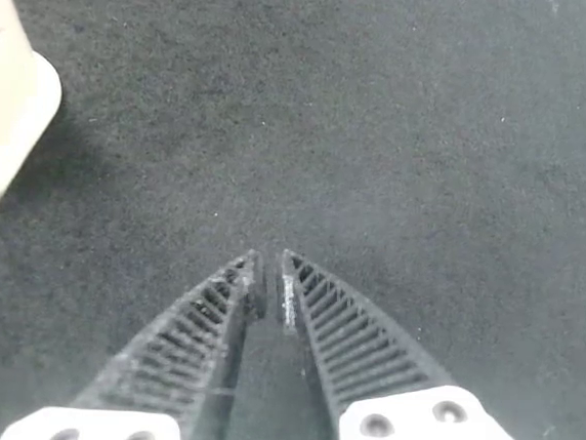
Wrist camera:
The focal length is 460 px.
How far off is point (294, 240) from point (130, 35), in centimeters?
About 10.4 centimeters.
How far off is point (368, 143) from point (544, 217), in centimeters?
About 8.9 centimeters.
How far off is point (424, 33) from point (370, 230), in centimeters?
About 10.8 centimeters.
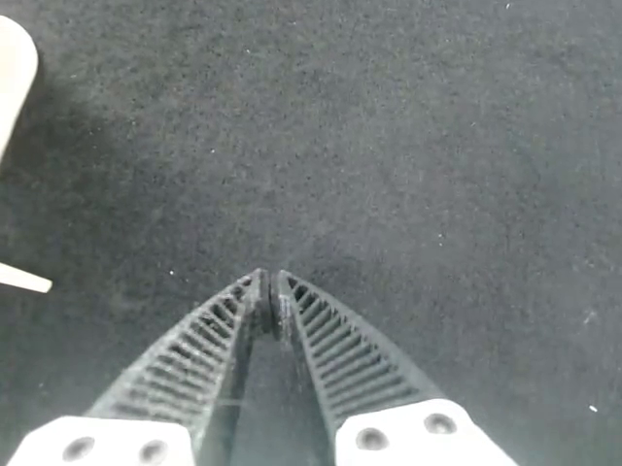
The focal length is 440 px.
How far off is point (80, 38) from point (261, 361), in centimeters?
About 13.4 centimeters.
How far off is point (250, 227) from point (155, 203), in centimeters?
About 3.3 centimeters.
How far off is point (526, 25) from point (327, 140), in centimeters?
About 10.8 centimeters.
